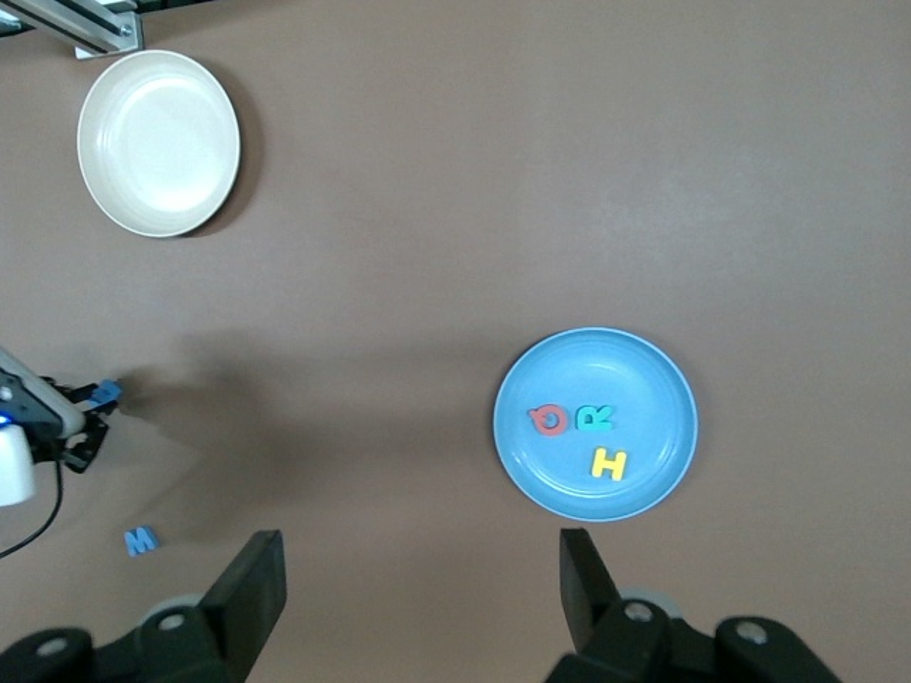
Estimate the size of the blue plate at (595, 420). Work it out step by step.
True size ≈ 19.7 cm
Opposite edges: (494, 424), (696, 424)
Size in pixels = 696 − 494 = 202 px
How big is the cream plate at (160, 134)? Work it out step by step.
True size ≈ 20.0 cm
Opposite edges: (158, 50), (158, 236)
Size in pixels = 236 − 50 = 186 px
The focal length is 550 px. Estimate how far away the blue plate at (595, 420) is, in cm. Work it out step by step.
Depth = focal length × true size / size in pixels = 550 × 19.7 / 202 = 53.6 cm
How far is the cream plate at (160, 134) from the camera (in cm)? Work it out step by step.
Depth = focal length × true size / size in pixels = 550 × 20.0 / 186 = 59.1 cm
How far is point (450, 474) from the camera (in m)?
0.60
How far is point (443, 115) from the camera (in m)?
0.56
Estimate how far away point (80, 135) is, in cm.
61.3
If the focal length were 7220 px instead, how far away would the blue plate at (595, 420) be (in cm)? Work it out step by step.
Depth = focal length × true size / size in pixels = 7220 × 19.7 / 202 = 704.1 cm
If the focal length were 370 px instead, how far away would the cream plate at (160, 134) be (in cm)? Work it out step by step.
Depth = focal length × true size / size in pixels = 370 × 20.0 / 186 = 39.8 cm
